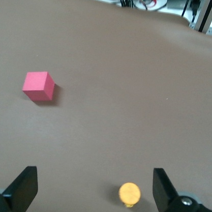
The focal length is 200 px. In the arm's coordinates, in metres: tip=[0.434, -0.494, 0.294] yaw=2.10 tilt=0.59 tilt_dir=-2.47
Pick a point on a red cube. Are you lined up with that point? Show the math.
Red cube: pixel (38, 86)
Spot straight below the gripper: (117, 197)
Offset right in the picture ≈ -0.191 m
Offset up in the picture ≈ 0.261 m
Picture right, in the arm's axes = (cos(yaw), sin(yaw)) = (cos(2.10), sin(2.10)) = (-0.505, 0.863)
Picture up, in the arm's axes = (-sin(yaw), cos(yaw)) = (-0.863, -0.505)
Move = offset right · picture right + offset up · picture up = -0.191 · (-0.505, 0.863) + 0.261 · (-0.863, -0.505) = (-0.129, -0.297) m
Target = tip + move = (0.434, -0.494) + (-0.129, -0.297) = (0.305, -0.791) m
Length of the move = √((-0.129)² + (-0.297)²) = 0.324 m
Lined up (within 0.02 m)? 0.324 ≥ 0.02, so no
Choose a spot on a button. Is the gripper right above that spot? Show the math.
Button: pixel (129, 194)
Spot straight below the gripper: (117, 197)
Offset right in the picture ≈ 0.027 m
Offset up in the picture ≈ 0.001 m
Picture right, in the arm's axes = (cos(yaw), sin(yaw)) = (cos(2.10), sin(2.10)) = (-0.505, 0.863)
Picture up, in the arm's axes = (-sin(yaw), cos(yaw)) = (-0.863, -0.505)
Move = offset right · picture right + offset up · picture up = 0.027 · (-0.505, 0.863) + 0.001 · (-0.863, -0.505) = (-0.014, 0.023) m
Target = tip + move = (0.434, -0.494) + (-0.014, 0.023) = (0.420, -0.471) m
Length of the move = √((-0.014)² + 0.023²) = 0.027 m
Lined up (within 0.02 m)? 0.027 ≥ 0.02, so no
